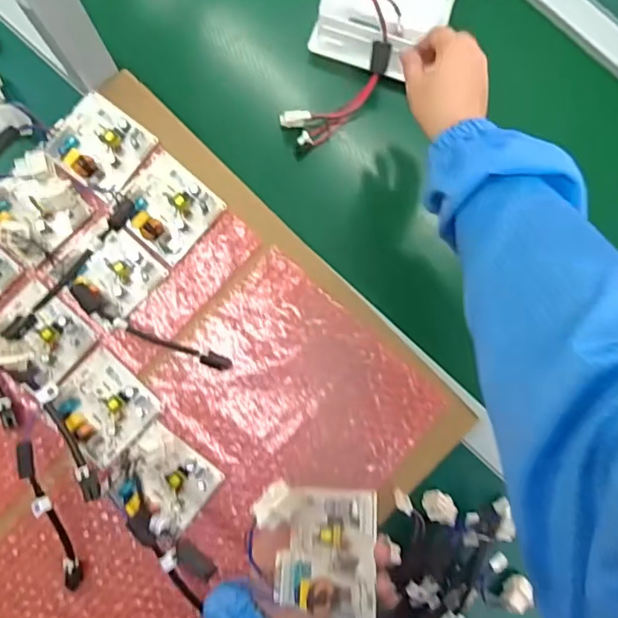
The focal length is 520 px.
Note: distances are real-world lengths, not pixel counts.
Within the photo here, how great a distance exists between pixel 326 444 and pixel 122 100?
41.8 centimetres

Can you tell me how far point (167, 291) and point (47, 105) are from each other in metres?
0.263

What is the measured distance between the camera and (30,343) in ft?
1.700

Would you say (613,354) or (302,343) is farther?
(302,343)

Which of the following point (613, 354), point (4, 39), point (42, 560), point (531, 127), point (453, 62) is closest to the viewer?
point (613, 354)

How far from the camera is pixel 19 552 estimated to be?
1.623ft

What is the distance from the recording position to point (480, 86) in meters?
0.438

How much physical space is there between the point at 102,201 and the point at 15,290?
12.5 cm

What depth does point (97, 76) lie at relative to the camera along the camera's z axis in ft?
1.762

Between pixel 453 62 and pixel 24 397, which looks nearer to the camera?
pixel 453 62

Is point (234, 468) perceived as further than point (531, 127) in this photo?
No

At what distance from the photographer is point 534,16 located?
0.624 meters

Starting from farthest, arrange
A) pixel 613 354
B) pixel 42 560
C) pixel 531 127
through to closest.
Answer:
1. pixel 531 127
2. pixel 42 560
3. pixel 613 354

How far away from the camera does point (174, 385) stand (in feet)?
1.718

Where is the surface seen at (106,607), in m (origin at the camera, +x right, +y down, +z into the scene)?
(-0.193, 0.286, 0.492)

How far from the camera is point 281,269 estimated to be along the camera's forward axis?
0.540 meters

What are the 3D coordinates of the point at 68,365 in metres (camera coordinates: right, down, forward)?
(-0.237, 0.057, 0.518)

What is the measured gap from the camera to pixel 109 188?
0.549m

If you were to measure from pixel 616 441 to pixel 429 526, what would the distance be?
10.94 inches

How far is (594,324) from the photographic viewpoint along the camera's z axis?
29.3cm

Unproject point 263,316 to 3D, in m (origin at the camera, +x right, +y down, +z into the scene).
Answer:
(-0.046, 0.008, 0.538)

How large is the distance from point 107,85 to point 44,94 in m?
0.089

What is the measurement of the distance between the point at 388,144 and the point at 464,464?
1.256 feet
